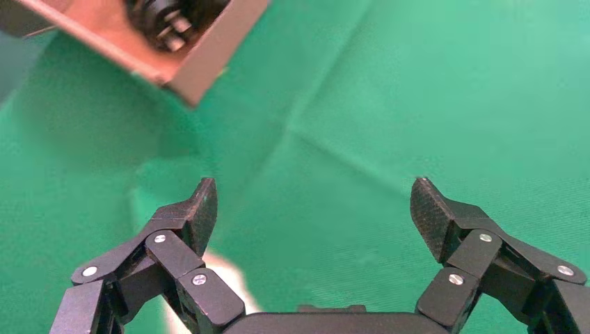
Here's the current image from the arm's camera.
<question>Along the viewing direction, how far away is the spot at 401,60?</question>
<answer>24 cm.</answer>
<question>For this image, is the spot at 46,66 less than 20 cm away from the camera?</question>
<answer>Nope.</answer>
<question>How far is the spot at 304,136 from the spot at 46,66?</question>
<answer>26 cm.</answer>
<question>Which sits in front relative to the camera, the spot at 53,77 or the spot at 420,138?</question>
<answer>The spot at 420,138.</answer>
